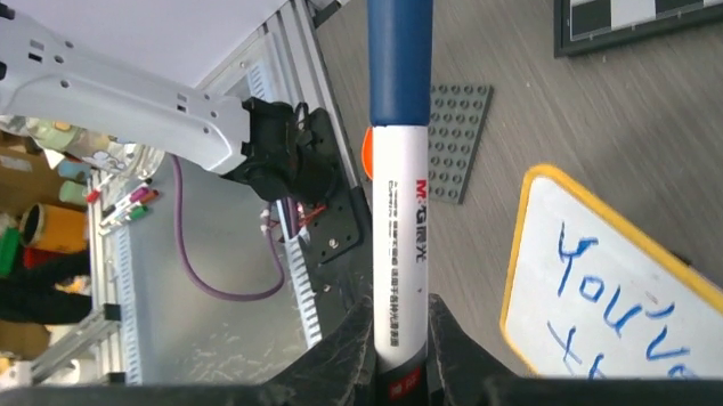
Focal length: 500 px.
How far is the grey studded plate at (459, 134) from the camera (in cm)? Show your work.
True size ~ 12.9 cm
Opposite edges: (455, 203), (462, 85)
Apparent size = sqrt((462 - 455)**2 + (203 - 85)**2) = 118 px
Depth = focal length * true size / apparent size = 500 * 12.9 / 118 = 54.7 cm
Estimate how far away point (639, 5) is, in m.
0.425
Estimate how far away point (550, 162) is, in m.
0.464
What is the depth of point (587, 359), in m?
0.328
